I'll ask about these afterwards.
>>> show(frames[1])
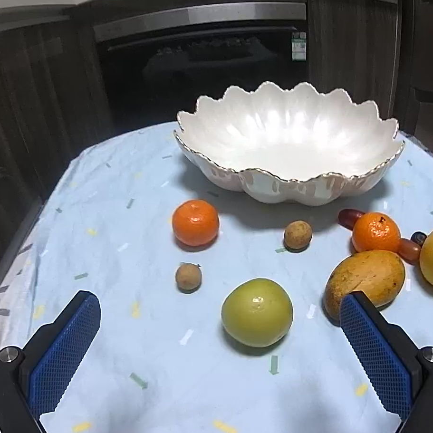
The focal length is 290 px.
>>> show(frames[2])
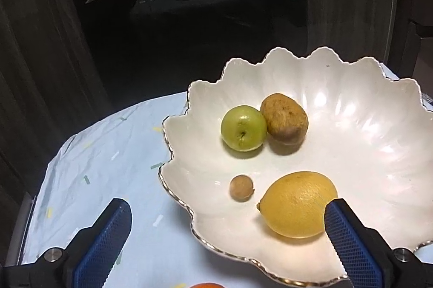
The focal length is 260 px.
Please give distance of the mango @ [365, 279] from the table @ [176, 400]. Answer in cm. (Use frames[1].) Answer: roughly 15.8 cm
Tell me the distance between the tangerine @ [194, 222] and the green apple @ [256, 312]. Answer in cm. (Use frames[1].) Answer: 11.3 cm or so.
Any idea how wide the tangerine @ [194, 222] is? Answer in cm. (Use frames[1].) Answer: Probably around 4.3 cm.
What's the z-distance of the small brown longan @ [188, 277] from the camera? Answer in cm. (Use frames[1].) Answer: The camera is 23.0 cm from the small brown longan @ [188, 277].
